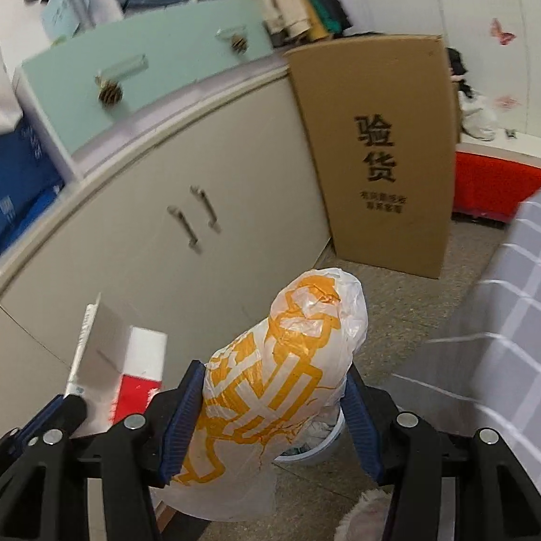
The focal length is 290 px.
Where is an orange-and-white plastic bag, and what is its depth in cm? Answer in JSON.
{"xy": [281, 374], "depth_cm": 9.4}
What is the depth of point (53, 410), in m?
0.12
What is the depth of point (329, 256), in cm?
119.8
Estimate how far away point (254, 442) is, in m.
0.11
